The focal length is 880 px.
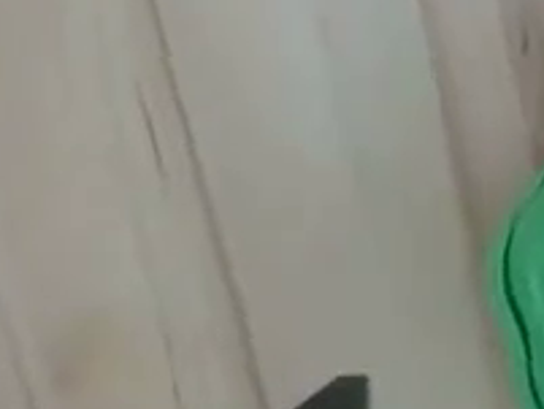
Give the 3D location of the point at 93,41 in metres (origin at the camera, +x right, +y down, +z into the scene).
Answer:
(-0.041, -0.039, 0.223)

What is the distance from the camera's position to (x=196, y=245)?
22.4 cm

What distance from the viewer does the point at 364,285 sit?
216 millimetres

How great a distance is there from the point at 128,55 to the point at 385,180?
0.068 metres

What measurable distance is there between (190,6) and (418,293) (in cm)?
8.7

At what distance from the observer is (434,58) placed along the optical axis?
0.206 m

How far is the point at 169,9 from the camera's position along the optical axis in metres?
0.218

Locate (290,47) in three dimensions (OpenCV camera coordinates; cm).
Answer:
(0.5, -3.7, 21.3)

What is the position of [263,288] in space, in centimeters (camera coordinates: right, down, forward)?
(-0.1, 2.1, 22.2)

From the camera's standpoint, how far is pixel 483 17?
202mm

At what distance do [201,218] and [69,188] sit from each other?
0.034 meters

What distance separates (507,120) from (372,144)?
0.108ft

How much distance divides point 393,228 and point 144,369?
0.074m

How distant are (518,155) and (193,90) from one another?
0.260ft

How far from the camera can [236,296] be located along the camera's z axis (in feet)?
0.734

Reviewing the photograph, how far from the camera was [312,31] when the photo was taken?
0.211m

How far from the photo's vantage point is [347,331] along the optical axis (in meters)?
0.219

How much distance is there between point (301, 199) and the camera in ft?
0.712
